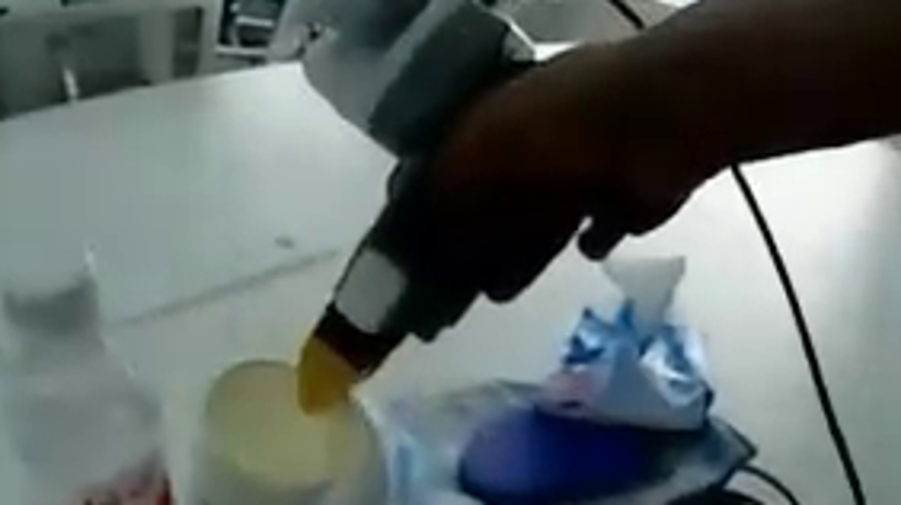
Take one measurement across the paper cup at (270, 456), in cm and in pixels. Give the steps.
Real size: about 5.8 cm
Opposite edges: (204, 399), (320, 500)
Apparent size = sqrt((320 - 204)^2 + (500 - 399)^2) = 154 px
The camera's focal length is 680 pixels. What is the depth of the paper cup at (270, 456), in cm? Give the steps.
Distance = focal length * real size / apparent size = 680 * 5.8 / 154 = 25.6 cm
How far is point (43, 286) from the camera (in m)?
0.17
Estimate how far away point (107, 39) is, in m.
1.09
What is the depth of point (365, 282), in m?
0.23
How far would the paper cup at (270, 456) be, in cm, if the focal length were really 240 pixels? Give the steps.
Distance = focal length * real size / apparent size = 240 * 5.8 / 154 = 9.0 cm
